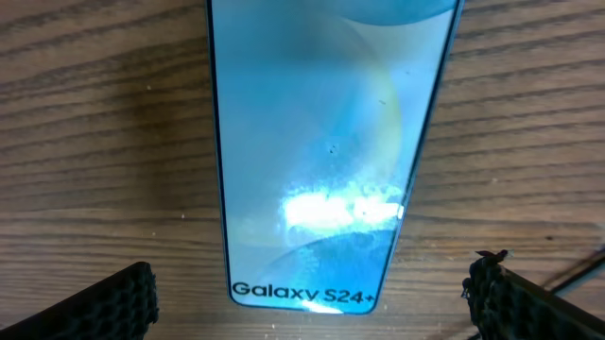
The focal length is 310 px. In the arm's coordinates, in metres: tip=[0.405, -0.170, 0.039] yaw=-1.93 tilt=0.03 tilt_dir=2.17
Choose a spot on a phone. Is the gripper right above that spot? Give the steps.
Phone: at (326, 65)
Spot straight below the gripper: (302, 214)
Offset right in the image ~ 0.007 m
Offset up in the image ~ 0.058 m
Image right, in the arm's axes = (cos(yaw), sin(yaw)) = (cos(-1.93), sin(-1.93)) = (-0.352, -0.936)
Image up, in the arm's axes = (-sin(yaw), cos(yaw)) = (0.936, -0.352)
Move = offset right * image right + offset up * image up = 0.007 * (-0.352, -0.936) + 0.058 * (0.936, -0.352) = (0.052, -0.027) m
New position = tip + move = (0.405, -0.170) + (0.052, -0.027) = (0.457, -0.197) m
Length of the move = sqrt(0.052**2 + (-0.027)**2) = 0.059 m
Lined up (within 0.02 m)? 0.059 >= 0.02, so no
